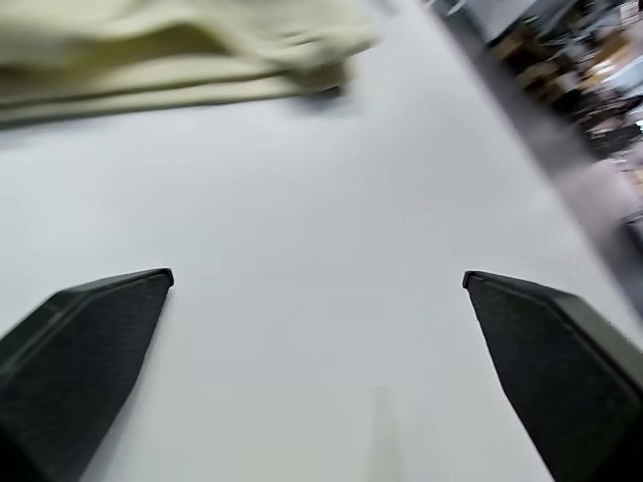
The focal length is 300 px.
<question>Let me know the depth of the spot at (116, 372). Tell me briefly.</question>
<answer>Estimated at 7.3 cm.</answer>
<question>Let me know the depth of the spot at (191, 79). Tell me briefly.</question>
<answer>Estimated at 14.9 cm.</answer>
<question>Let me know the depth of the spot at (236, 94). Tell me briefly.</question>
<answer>Estimated at 16.4 cm.</answer>
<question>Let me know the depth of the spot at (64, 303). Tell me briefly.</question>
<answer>Estimated at 6.1 cm.</answer>
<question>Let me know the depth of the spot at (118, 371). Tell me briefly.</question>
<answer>Estimated at 7.4 cm.</answer>
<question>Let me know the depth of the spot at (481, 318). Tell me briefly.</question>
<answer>Estimated at 9.1 cm.</answer>
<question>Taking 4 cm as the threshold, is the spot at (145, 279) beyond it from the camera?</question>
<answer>yes</answer>
